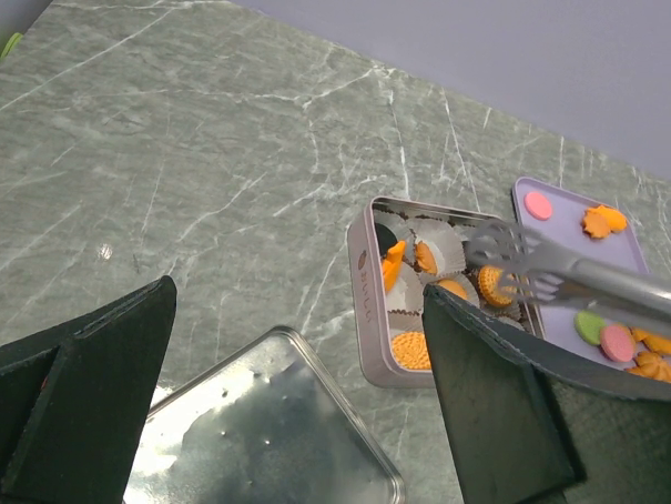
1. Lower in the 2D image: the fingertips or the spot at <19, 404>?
The spot at <19, 404>.
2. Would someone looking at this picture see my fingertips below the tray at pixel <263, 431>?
No.
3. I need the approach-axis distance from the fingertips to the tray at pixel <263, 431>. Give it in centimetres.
2.3cm.
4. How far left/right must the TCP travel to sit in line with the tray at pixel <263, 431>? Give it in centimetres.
Left: 3.6cm.
